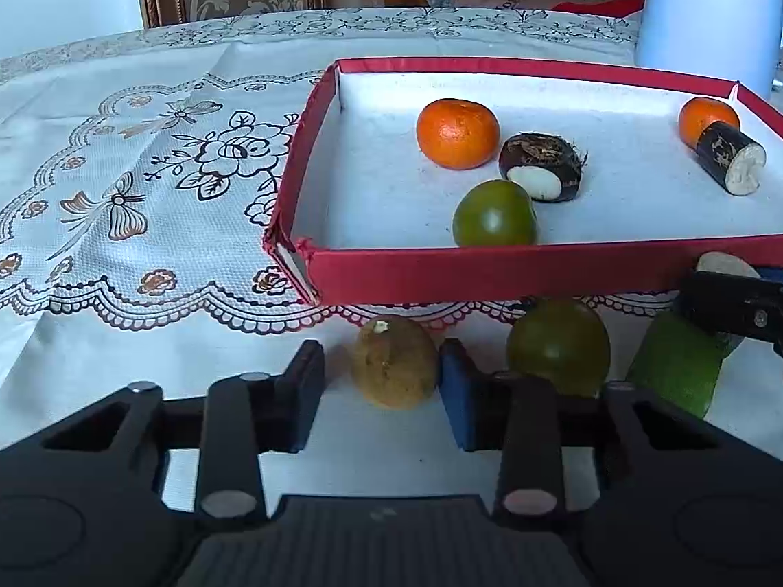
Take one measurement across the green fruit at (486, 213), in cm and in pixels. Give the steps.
Real size ~ 3.2 cm
Edges: (454, 214), (534, 212)
Size in pixels = sqrt((534 - 454)**2 + (214 - 212)**2) = 80 px
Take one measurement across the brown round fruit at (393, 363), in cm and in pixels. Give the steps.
Real size ~ 2.8 cm
Edges: (393, 316), (393, 409)
Size in pixels = 409 - 316 = 93 px
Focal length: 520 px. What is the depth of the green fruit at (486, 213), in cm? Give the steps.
Distance from the camera = focal length * real size / size in pixels = 520 * 3.2 / 80 = 20.8 cm
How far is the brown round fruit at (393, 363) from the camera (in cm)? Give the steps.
Distance from the camera = focal length * real size / size in pixels = 520 * 2.8 / 93 = 15.7 cm
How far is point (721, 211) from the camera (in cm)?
23.8
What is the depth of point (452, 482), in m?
0.14
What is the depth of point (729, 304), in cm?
13.2
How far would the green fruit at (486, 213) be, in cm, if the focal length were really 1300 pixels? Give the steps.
Distance from the camera = focal length * real size / size in pixels = 1300 * 3.2 / 80 = 52.0 cm
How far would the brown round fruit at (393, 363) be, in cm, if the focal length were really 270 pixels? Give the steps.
Distance from the camera = focal length * real size / size in pixels = 270 * 2.8 / 93 = 8.1 cm
